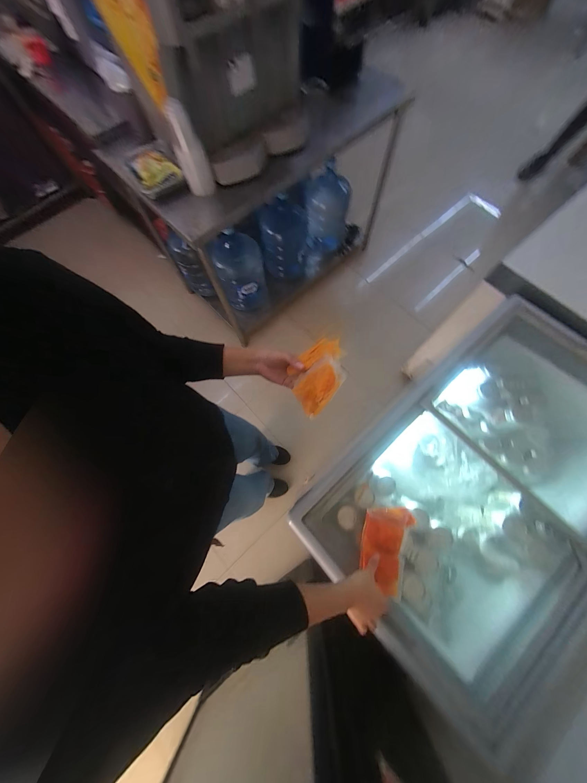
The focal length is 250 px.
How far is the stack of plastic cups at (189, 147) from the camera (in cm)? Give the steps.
Edges: (167, 97), (209, 196)
Actual size ≈ 35.7 cm
Apparent size = √((209 − 167)² + (196 − 97)²) = 108 px
Depth = focal length × actual size ÷ apparent size = 250 × 35.7 ÷ 108 = 82.6 cm
